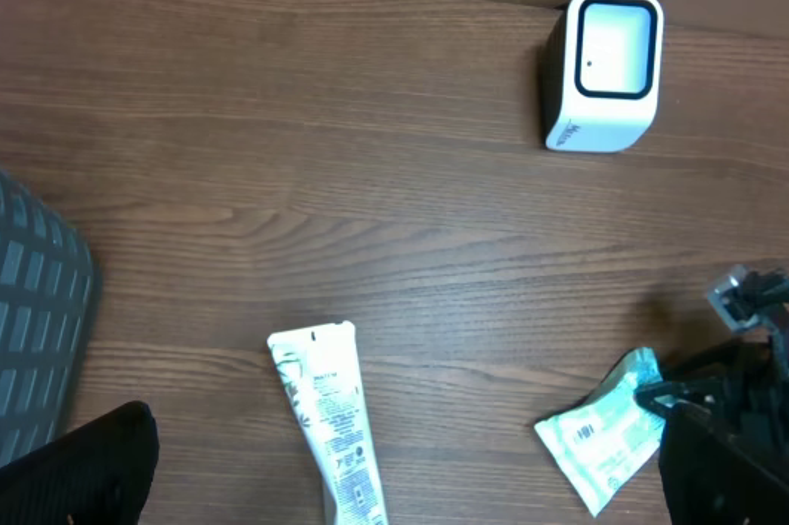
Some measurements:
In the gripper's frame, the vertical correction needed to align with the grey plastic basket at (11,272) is 51 mm down.
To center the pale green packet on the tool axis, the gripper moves 170 mm to the right and 243 mm down.
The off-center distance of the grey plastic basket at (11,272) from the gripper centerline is 218 mm to the left.
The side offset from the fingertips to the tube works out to 71 mm to the left.
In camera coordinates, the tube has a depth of 385 mm.
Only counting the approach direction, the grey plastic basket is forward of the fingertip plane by 165 mm.
